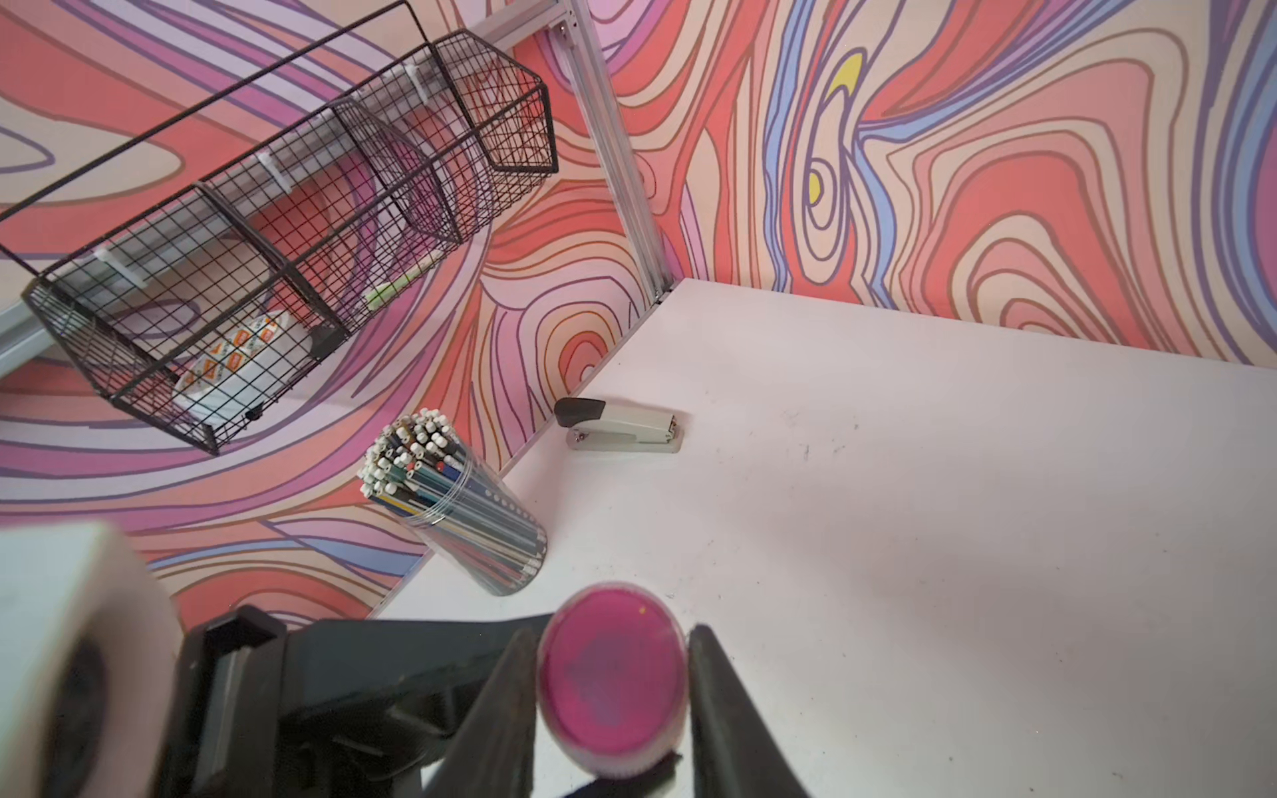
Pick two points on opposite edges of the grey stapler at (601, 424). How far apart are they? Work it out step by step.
Actual span ≈ 14.6 cm
Endpoints: (557, 422), (680, 428)
Apparent span = √((680 − 557)² + (428 − 422)²) = 123 px
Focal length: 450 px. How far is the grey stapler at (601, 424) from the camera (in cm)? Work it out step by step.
Depth = focal length × actual span / apparent span = 450 × 14.6 / 123 = 53.4 cm
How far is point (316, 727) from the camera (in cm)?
10.5
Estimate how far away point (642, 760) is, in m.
0.086
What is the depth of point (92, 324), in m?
0.340
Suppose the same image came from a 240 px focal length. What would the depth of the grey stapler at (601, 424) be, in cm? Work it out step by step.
Depth = focal length × actual span / apparent span = 240 × 14.6 / 123 = 28.5 cm
